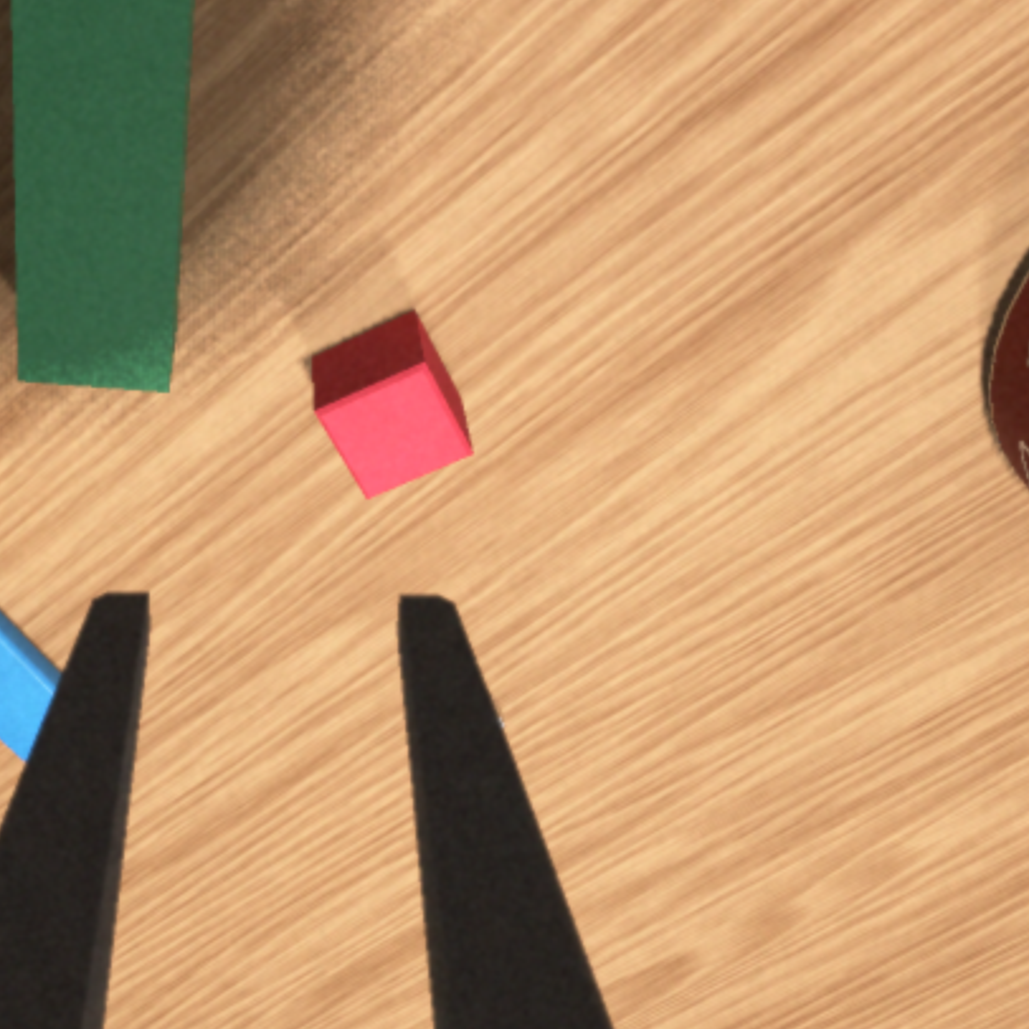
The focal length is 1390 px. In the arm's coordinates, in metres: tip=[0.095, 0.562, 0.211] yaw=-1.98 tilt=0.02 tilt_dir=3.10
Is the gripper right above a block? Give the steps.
Block: at (100, 148)
Where the gripper would land: (274, 86)
Error right in the picture ≈ -0.025 m
Error up in the picture ≈ -0.003 m
Picture right, in the arm's axes = (cos(yaw), sin(yaw)) = (cos(-1.98), sin(-1.98)) = (-0.398, -0.917)
Picture up, in the arm's axes = (-sin(yaw), cos(yaw)) = (0.917, -0.398)
Move = error right × picture right + error up × picture up = -0.025 × (-0.398, -0.917) + (-0.003) × (0.917, -0.398) = (0.007, 0.024) m
Target = tip + move = (0.095, 0.562) + (0.007, 0.024) = (0.102, 0.586) m
Distance to move = √(0.007² + 0.024²) = 0.025 m
Lined up (within 0.02 m)? 0.025 ≥ 0.02, so no
